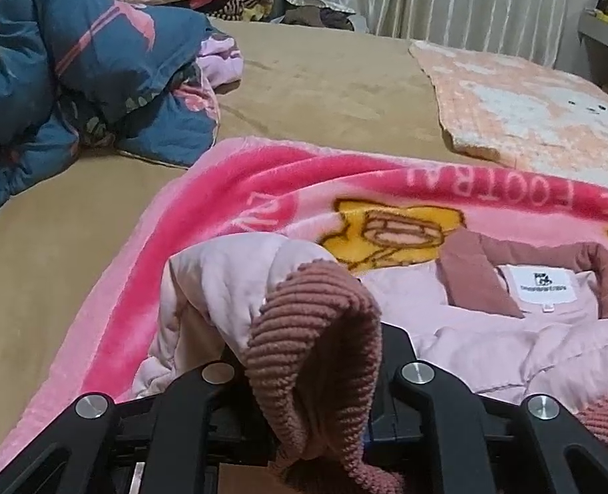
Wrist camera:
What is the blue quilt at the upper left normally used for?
It is normally used to keep someone warm in bed.
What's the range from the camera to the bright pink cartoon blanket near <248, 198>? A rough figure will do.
48 cm.
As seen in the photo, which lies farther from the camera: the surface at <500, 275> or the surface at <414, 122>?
The surface at <414, 122>.
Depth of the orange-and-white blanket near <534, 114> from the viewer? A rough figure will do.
83 cm.
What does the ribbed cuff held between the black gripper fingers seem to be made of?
Soft corduroy-like fabric
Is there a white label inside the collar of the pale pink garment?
Yes, there is a white label inside the collar.
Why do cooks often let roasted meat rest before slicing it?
Resting helps the meat keep more of its juices when it is cut.
